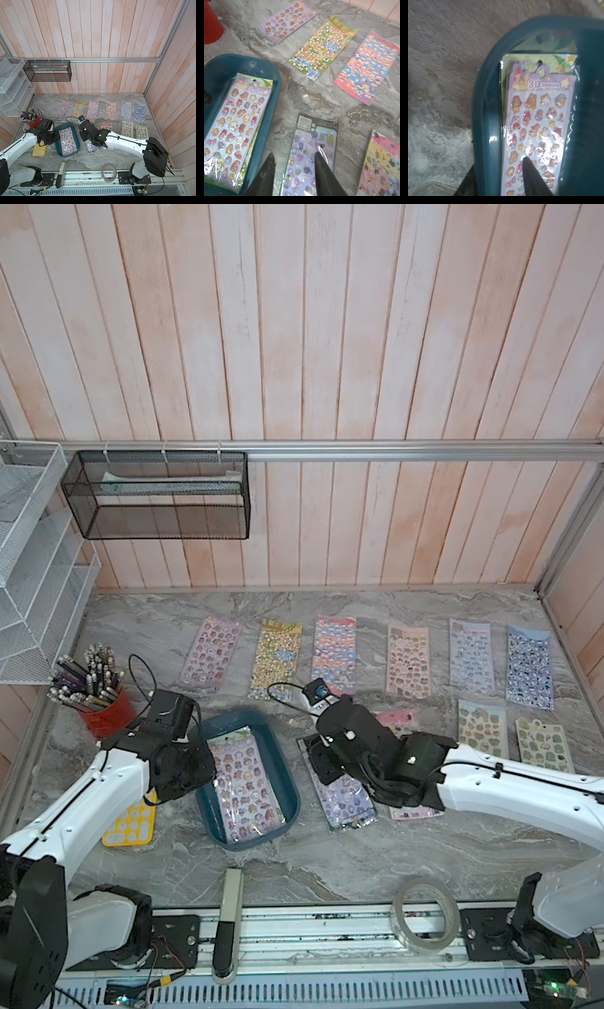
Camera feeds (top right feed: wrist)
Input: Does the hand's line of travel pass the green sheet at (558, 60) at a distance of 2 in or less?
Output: no
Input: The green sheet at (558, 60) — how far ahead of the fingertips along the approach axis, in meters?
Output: 0.051 m
